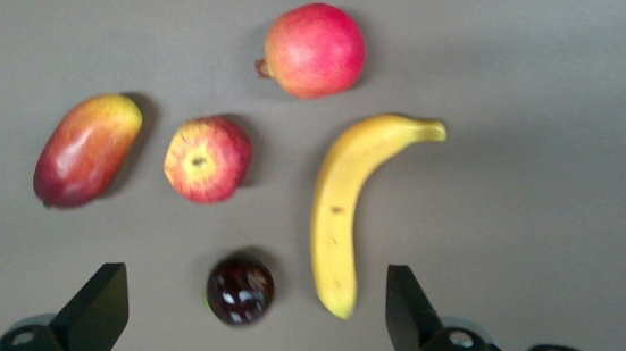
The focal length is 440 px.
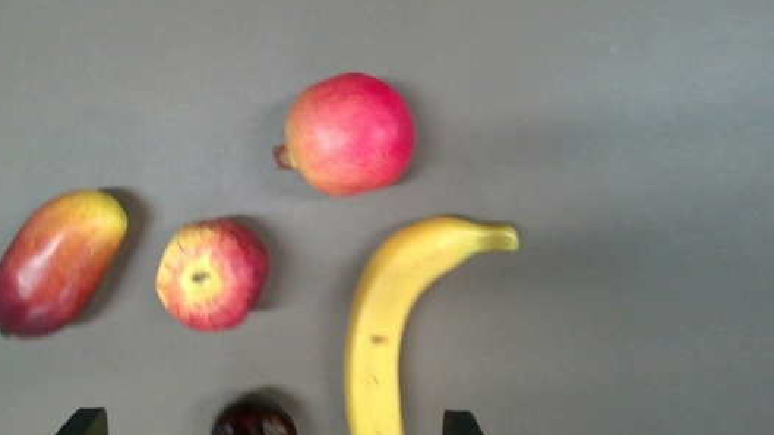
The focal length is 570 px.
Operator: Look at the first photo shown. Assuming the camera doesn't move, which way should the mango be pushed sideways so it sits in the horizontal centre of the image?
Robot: right
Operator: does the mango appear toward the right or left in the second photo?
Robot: left
